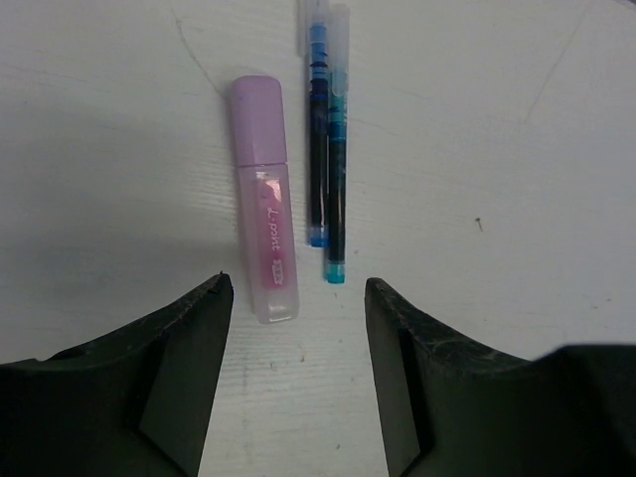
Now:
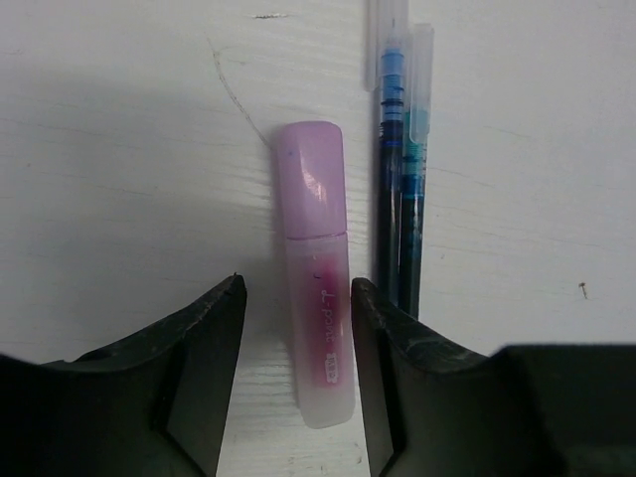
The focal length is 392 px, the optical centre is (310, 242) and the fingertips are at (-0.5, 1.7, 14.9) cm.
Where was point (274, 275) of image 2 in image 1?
[229, 201]
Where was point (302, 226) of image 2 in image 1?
[251, 156]
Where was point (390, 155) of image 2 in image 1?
[318, 106]
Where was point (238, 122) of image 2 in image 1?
[196, 76]
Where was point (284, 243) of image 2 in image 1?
[237, 171]
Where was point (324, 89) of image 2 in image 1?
[265, 52]
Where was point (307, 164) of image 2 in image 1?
[254, 108]
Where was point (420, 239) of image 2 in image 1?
[344, 173]
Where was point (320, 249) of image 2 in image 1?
[266, 175]
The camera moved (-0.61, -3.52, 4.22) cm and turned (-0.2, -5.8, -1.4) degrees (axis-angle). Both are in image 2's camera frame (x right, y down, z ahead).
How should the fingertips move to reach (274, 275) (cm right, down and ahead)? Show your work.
Same point in image 1: (229, 201)
Lens distortion: small
Without the rotation = (229, 201) rotated by (0.2, 5.8, 1.4) degrees = (271, 199)
Shift in y = 199 - 275 = -76 px
Pixels from centre = 199 - 242 = -43 px
Depth = (focal length × move down - pixels from centre × move ahead) / shift = (392 × (-3.52) - (-43) × 4.22) / (-76) = (-1379.84 - (-181.46)) / (-76) = -1198.38 / (-76) = 15.8 cm
Right of the camera = (x - centre x) × depth / focal length = (274 - 310) × 15.8 / 392 = -1.5 cm
Down from the camera = (y - centre y) × depth / focal length = (275 - 242) × 15.8 / 392 = 1.3 cm
Offset = (right, down, depth) - fingertips = (-1.5, 1.3, 15.8) - (-0.5, 1.7, 14.9) = (-1.0, -0.4, 0.9) cm
If I closed now, would that point be between the fingertips? maybe
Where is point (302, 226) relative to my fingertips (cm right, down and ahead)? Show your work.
Same point in image 1: (251, 156)
Lens distortion: small
Without the rotation = (251, 156) rotated by (0.2, 5.8, 1.4) degrees = (293, 154)
Shift in y = 154 - 226 = -72 px
Pixels from centre = 154 - 242 = -88 px
Depth = (focal length × move down - pixels from centre × move ahead) / shift = (392 × (-3.52) - (-88) × 4.22) / (-72) = (-1379.84 - (-371.36)) / (-72) = -1008.48 / (-72) = 14.0 cm
Right of the camera = (x - centre x) × depth / focal length = (302 - 310) × 14.0 / 392 = -0.3 cm
Down from the camera = (y - centre y) × depth / focal length = (226 - 242) × 14.0 / 392 = -0.6 cm
Offset = (right, down, depth) - fingertips = (-0.3, -0.6, 14.0) - (-0.5, 1.7, 14.9) = (0.2, -2.3, -0.9) cm
If I closed now, would that point be between the fingertips? no
